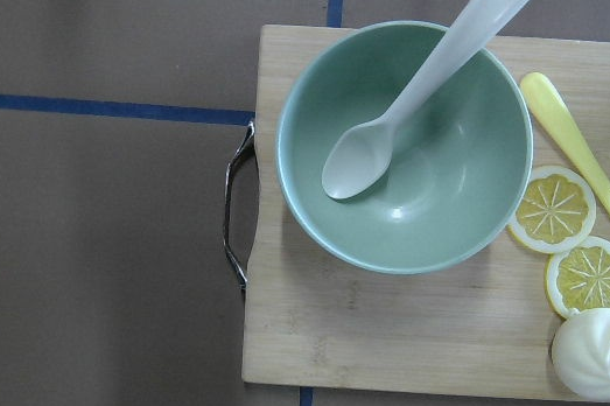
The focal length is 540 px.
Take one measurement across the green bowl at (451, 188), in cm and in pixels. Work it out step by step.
Real span ≈ 13.4 cm
Edges: (293, 88), (513, 209)
Apparent span = √((513 − 293)² + (209 − 88)²) = 251 px
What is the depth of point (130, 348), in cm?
36.9
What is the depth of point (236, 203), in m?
0.369
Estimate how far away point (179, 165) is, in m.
0.369
